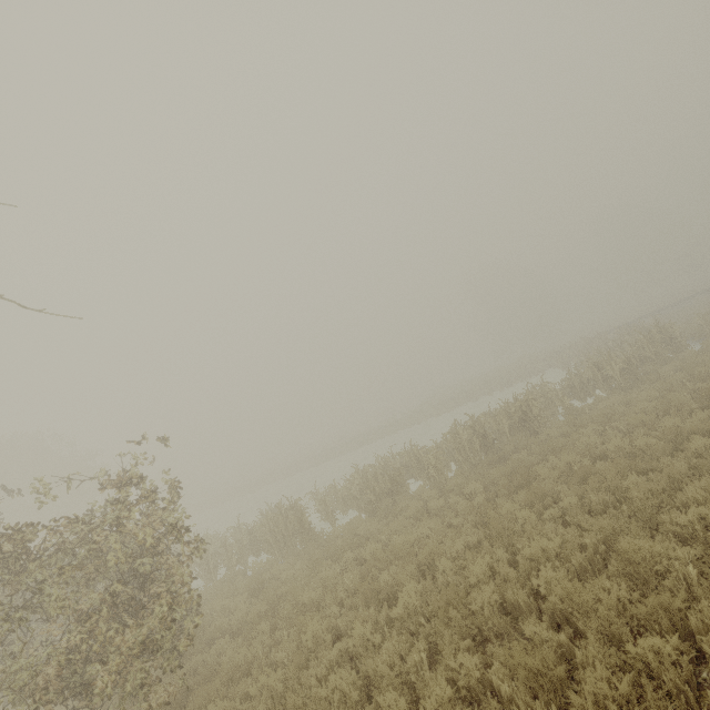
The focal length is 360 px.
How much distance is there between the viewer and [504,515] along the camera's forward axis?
26.4ft

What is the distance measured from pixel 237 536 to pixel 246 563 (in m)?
1.10

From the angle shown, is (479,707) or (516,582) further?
(516,582)

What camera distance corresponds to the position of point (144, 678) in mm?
6184

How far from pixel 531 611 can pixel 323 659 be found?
3.56 meters

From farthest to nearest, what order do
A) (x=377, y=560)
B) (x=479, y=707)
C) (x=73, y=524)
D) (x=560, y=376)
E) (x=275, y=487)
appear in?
(x=275, y=487) > (x=560, y=376) > (x=377, y=560) > (x=73, y=524) > (x=479, y=707)

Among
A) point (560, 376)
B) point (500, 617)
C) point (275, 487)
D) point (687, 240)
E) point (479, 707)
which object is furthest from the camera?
point (687, 240)

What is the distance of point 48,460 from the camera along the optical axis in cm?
3142

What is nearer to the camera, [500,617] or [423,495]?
[500,617]

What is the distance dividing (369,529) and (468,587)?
16.6 feet

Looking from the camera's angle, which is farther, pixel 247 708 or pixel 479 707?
pixel 247 708

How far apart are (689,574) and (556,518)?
295 centimetres

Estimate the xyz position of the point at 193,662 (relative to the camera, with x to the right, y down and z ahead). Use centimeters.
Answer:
(-357, 681, 785)

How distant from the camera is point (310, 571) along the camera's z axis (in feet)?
34.9

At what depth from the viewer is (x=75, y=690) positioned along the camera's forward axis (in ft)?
19.7

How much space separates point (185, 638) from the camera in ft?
21.3

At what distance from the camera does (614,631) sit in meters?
4.36

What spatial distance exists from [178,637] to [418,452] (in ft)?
32.7

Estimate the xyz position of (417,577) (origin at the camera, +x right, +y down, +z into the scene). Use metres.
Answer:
(1.36, 4.81, 7.68)

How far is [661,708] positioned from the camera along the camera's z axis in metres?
3.38

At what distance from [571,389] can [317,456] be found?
105ft

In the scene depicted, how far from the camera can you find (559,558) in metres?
6.52
